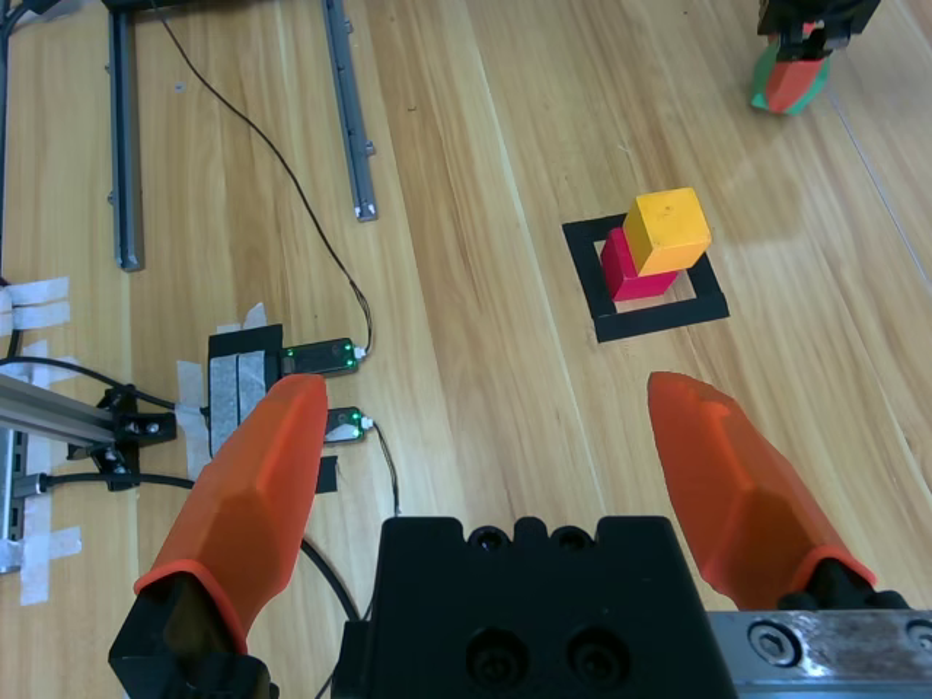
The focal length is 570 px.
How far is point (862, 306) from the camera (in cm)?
42.5
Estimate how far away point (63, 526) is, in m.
0.389
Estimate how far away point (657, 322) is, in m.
0.425
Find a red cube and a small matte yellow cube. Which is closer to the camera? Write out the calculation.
Red cube: at (626, 287), depth ≈ 40.7 cm
Small matte yellow cube: at (667, 232), depth ≈ 35.5 cm
Compare the depths: 35.5 < 40.7
Closer to the camera: small matte yellow cube
